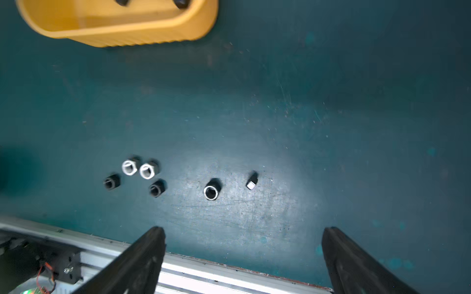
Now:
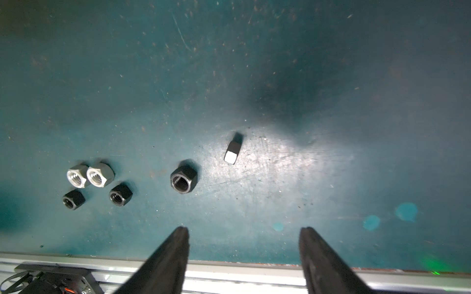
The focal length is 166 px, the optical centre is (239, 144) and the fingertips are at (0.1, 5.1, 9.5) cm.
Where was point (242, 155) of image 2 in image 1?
[255, 186]
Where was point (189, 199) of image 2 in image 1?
[208, 205]
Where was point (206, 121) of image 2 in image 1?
[240, 159]
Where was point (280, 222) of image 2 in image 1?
[265, 237]
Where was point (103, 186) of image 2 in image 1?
[148, 179]
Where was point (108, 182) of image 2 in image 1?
[153, 177]
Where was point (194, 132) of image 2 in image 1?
[230, 163]
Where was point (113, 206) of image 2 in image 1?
[144, 195]
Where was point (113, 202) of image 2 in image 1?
[149, 193]
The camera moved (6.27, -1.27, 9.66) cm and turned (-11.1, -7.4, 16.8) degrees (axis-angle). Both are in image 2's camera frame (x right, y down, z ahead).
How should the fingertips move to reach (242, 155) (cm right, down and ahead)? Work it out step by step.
In image 1: (255, 186)
Lens distortion: small
Without the rotation = (255, 186) rotated by (11.1, 7.4, -16.8) degrees = (283, 145)
Parallax in x = 283 − 242 = 41 px
Pixels from centre = 283 − 239 = 44 px
Depth = (focal length × move right − pixels from centre × move ahead) ÷ parallax = (166 × 6.27 − 44 × 9.66) ÷ 41 = (1040.82 − 425.04) ÷ 41 = 615.78 ÷ 41 = 15.0 cm
Right of the camera = (x − centre x) × depth ÷ focal length = (242 − 239) × 15.0 ÷ 166 = 0.3 cm
Down from the camera = (y − centre y) × depth ÷ focal length = (155 − 144) × 15.0 ÷ 166 = 1.0 cm
Offset = (right, down, depth) − fingertips = (0.3, 1.0, 15.0) − (0.1, 5.1, 9.5) = (0.2, -4.1, 5.5) cm
Between the fingers? no
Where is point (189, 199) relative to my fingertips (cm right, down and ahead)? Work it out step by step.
In image 1: (208, 205)
Lens distortion: small
Without the rotation = (208, 205) rotated by (11.1, 7.4, -16.8) degrees = (244, 173)
Parallax in x = 244 − 189 = 55 px
Pixels from centre = 244 − 239 = 5 px
Depth = (focal length × move right − pixels from centre × move ahead) ÷ parallax = (166 × 6.27 − 5 × 9.66) ÷ 55 = (1040.82 − 48.3) ÷ 55 = 992.52 ÷ 55 = 18.0 cm
Right of the camera ≈ -5.4 cm
Down from the camera ≈ 5.6 cm
Offset = (right, down, depth) − fingertips = (-5.4, 5.6, 18.0) − (0.1, 5.1, 9.5) = (-5.5, 0.5, 8.5) cm
Between the fingers? no
